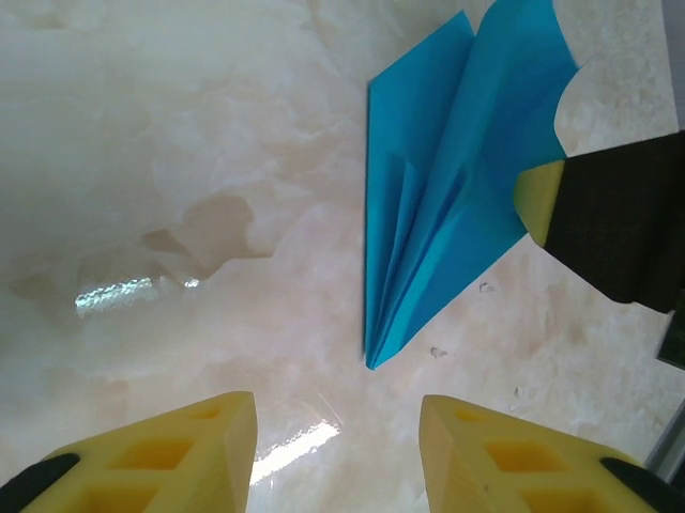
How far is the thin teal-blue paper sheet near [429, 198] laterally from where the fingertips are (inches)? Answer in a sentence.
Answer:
Seen from the wrist camera, the thin teal-blue paper sheet near [429, 198] is offset from the fingertips by 1.6 in to the right.
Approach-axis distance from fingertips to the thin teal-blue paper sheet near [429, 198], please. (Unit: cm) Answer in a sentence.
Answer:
The approach depth from the fingertips to the thin teal-blue paper sheet near [429, 198] is about 11.5 cm.
